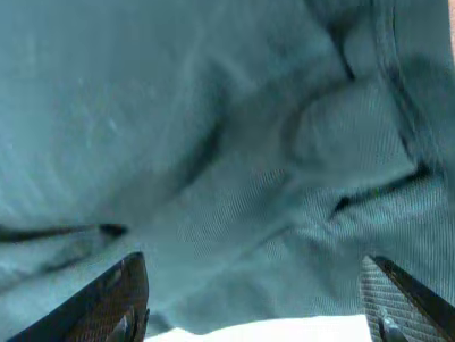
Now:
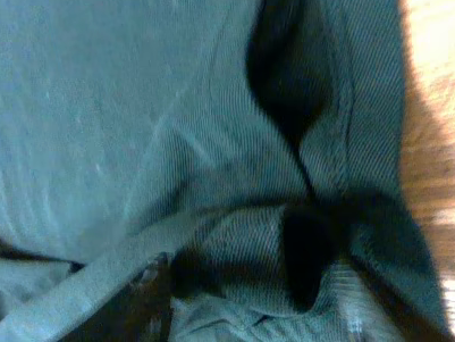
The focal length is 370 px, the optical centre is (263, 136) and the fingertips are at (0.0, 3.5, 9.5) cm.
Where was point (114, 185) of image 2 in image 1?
[137, 138]
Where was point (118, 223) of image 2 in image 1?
[150, 178]
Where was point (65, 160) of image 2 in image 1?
[69, 127]
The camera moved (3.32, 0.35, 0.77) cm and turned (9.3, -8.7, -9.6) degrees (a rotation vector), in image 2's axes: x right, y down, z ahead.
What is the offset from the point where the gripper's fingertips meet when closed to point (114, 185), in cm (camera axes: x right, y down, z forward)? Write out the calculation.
In image 1: (137, 138)
Lens distortion: small
Without the rotation = (137, 138) rotated by (-9.3, 8.7, 9.6) degrees = (192, 181)
Parallax in x = 192 - 114 = 78 px
Pixels from centre = 192 - 263 = -71 px
Depth = (focal length * move right - pixels from centre * move ahead) / parallax = (370 * 3.32 - (-71) * 0.77) / 78 = (1228.4 - (-54.67)) / 78 = 1283.07 / 78 = 16.4 cm
Right of the camera = (x - centre x) * depth / focal length = (114 - 263) * 16.4 / 370 = -6.6 cm
Down from the camera = (y - centre y) * depth / focal length = (185 - 136) * 16.4 / 370 = 2.2 cm
From the fingertips = (right, down, depth) - fingertips = (-6.6, 2.2, 16.4) - (0.0, 3.5, 9.5) = (-6.6, -1.3, 6.9) cm
Is that point where the fingertips would close? no
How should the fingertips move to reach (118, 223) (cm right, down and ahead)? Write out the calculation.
In image 1: (150, 178)
Lens distortion: small
Without the rotation = (150, 178) rotated by (-9.3, 8.7, 9.6) degrees = (196, 223)
Parallax in x = 196 - 118 = 78 px
Pixels from centre = 196 - 263 = -67 px
Depth = (focal length * move right - pixels from centre * move ahead) / parallax = (370 * 3.32 - (-67) * 0.77) / 78 = (1228.4 - (-51.59)) / 78 = 1279.99 / 78 = 16.4 cm
Right of the camera = (x - centre x) * depth / focal length = (118 - 263) * 16.4 / 370 = -6.4 cm
Down from the camera = (y - centre y) * depth / focal length = (223 - 136) * 16.4 / 370 = 3.9 cm
From the fingertips = (right, down, depth) - fingertips = (-6.4, 3.9, 16.4) - (0.0, 3.5, 9.5) = (-6.4, 0.4, 6.9) cm
Is that point where the fingertips would close? no
